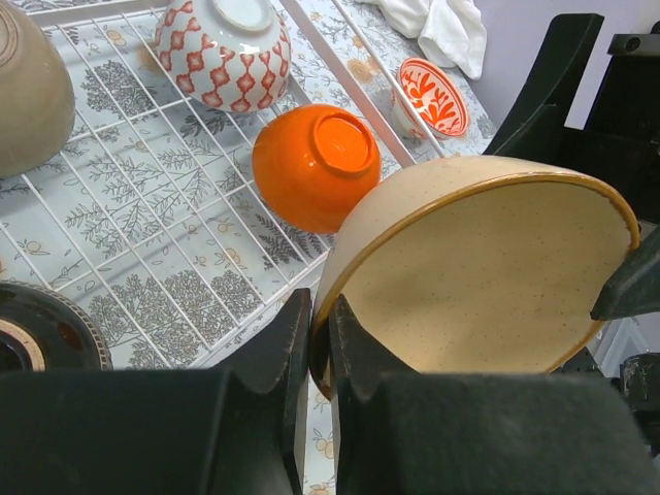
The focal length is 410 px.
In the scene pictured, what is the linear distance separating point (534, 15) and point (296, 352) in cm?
73.0

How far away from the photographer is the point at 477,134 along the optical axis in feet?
2.105

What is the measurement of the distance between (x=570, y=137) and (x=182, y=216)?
279 mm

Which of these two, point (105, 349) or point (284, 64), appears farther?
point (284, 64)

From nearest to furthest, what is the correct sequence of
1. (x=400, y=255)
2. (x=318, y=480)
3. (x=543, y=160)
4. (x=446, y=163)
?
1. (x=446, y=163)
2. (x=400, y=255)
3. (x=543, y=160)
4. (x=318, y=480)

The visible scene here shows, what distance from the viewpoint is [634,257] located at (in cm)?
12.9

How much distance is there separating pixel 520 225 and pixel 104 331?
0.266 m

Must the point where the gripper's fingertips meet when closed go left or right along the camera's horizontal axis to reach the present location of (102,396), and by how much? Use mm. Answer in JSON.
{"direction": "left", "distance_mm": 16}

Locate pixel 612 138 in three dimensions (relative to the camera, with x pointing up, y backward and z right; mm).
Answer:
(54, -191, 139)

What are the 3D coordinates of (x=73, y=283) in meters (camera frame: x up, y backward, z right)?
(-0.022, -0.278, -0.172)

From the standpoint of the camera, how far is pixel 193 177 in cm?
35.5

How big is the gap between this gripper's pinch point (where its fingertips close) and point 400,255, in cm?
4.4

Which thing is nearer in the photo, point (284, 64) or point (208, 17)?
point (208, 17)

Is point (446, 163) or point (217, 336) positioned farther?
point (217, 336)

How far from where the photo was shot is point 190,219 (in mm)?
340

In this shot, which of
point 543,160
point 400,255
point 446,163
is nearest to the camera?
point 446,163

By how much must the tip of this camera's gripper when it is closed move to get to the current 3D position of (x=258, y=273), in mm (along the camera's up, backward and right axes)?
(-2, -206, -54)

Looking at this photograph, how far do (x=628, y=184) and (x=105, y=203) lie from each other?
333 mm

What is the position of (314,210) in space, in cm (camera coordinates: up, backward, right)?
(3.2, -31.9, -0.6)

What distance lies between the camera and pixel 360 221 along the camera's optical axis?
123mm

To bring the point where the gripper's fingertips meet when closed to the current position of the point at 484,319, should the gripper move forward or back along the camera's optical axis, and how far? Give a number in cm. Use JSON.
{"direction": "forward", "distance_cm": 2.8}

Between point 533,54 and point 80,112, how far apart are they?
650 mm

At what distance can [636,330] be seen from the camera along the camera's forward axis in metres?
0.697

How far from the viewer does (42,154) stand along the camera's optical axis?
23.9 centimetres

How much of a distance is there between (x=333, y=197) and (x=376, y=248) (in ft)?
0.689

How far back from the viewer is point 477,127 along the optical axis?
2.131ft

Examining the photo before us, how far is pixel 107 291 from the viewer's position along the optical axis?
28.8 centimetres
